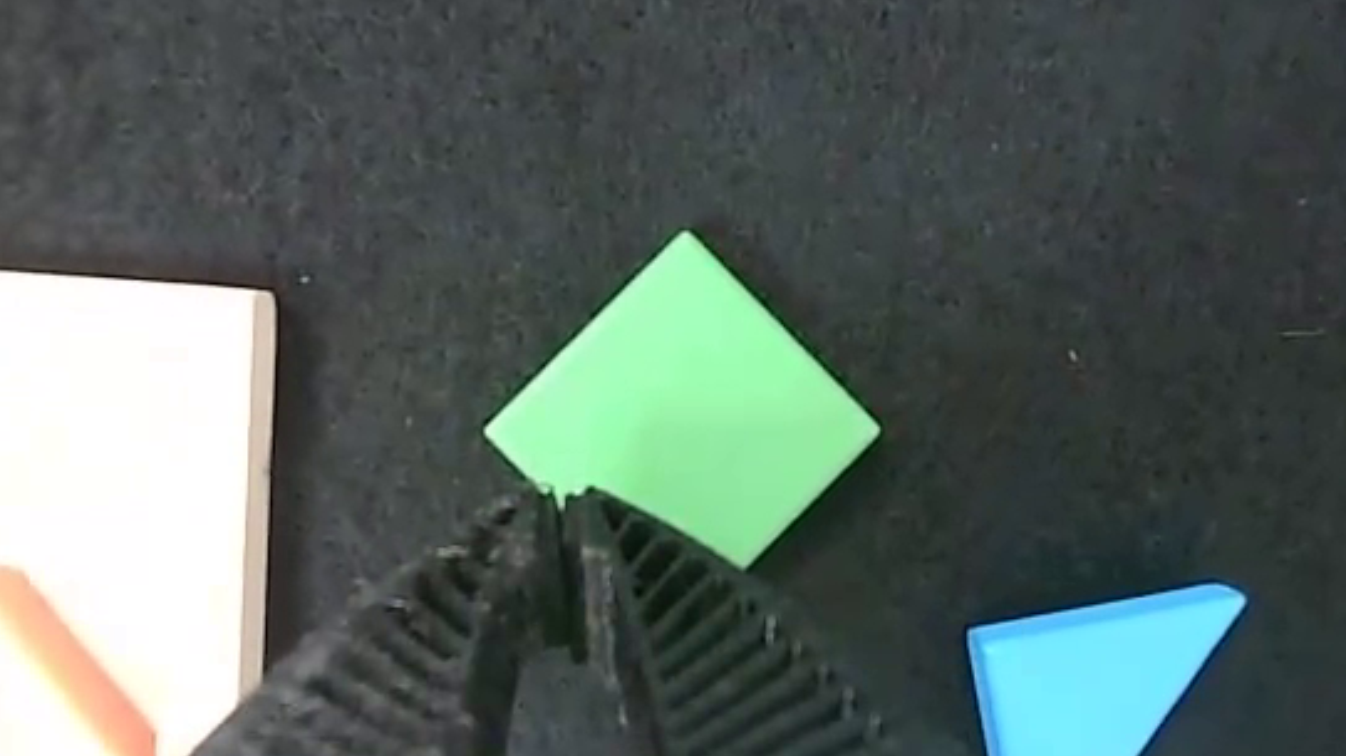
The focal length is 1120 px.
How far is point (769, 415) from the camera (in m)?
0.138
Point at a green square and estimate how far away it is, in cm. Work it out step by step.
Pixel: (687, 400)
Edge pixels: (583, 330), (784, 531)
Apparent span = √((784 - 583)² + (531 - 330)²) = 284 px
True span ≈ 3.5 cm
Distance = focal length · true span / apparent span = 1120 · 3.5 / 284 = 13.8 cm
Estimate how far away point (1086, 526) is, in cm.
14.9
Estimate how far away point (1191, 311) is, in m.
0.148
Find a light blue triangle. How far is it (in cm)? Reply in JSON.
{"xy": [1099, 697], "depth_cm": 14.2}
